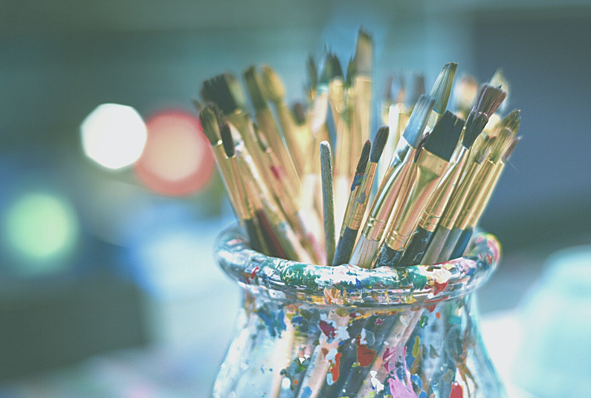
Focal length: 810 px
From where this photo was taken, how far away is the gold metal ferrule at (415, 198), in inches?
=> 12.1 inches
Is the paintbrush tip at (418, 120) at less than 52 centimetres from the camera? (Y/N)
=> Y
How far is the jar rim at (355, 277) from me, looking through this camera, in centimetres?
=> 29.5 centimetres
